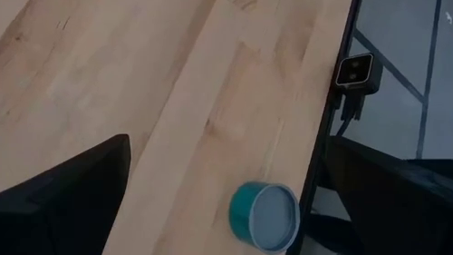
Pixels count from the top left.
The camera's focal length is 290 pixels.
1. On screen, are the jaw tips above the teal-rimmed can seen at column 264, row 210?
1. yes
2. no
1.
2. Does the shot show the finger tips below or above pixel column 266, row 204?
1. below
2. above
2.
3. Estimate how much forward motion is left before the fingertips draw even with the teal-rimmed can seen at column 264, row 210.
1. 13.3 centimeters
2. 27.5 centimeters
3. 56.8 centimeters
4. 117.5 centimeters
1.
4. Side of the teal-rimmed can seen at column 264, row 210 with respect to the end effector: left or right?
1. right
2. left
1.
